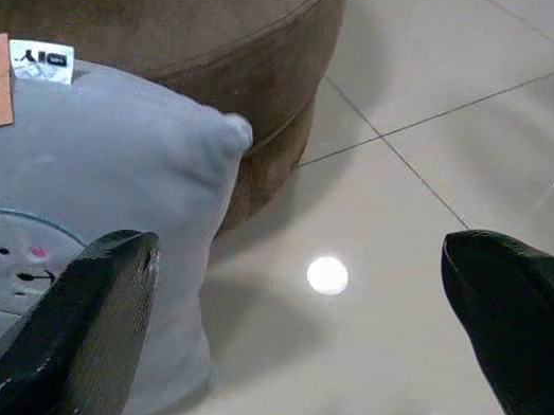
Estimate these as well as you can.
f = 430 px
Of point [534, 266] and point [275, 154], the shallower in depth is point [534, 266].
The depth of point [176, 127] is 0.209 meters.
The distance from the camera to point [363, 268] is 0.583 meters.
Point [458, 52] sits 0.915 meters from the camera.
